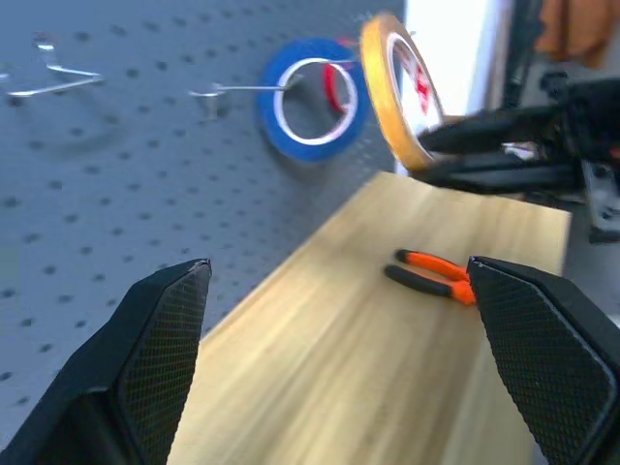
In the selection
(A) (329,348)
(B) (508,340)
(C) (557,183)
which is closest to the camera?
(B) (508,340)

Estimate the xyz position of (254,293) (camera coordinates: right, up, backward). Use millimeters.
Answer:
(-62, -65, -422)

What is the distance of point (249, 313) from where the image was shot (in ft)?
1.304

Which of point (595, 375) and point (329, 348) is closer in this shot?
point (595, 375)

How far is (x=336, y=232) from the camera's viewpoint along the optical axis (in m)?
0.519

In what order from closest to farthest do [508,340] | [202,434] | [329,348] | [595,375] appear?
[595,375], [508,340], [202,434], [329,348]

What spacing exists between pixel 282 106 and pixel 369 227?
0.745 ft

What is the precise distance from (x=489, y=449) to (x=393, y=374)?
9.1cm

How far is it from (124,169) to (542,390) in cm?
25.7

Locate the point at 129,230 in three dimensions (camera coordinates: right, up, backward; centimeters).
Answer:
(-12.8, 0.3, -27.0)

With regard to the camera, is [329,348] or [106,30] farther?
[329,348]

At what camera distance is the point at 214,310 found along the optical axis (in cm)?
37.4

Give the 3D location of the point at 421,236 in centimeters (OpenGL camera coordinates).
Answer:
(14.6, -0.4, -50.3)

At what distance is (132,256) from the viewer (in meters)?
0.277

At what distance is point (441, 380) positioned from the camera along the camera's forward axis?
0.335 metres

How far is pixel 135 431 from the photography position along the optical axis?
0.061 m

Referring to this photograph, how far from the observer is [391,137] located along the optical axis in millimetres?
215

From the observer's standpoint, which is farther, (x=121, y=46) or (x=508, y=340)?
(x=121, y=46)

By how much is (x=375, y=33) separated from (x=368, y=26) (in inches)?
0.53

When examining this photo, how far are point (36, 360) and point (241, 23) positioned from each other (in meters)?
0.284

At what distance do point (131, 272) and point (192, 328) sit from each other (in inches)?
8.57

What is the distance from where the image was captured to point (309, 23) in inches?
14.86

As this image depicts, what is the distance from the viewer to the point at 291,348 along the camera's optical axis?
364mm
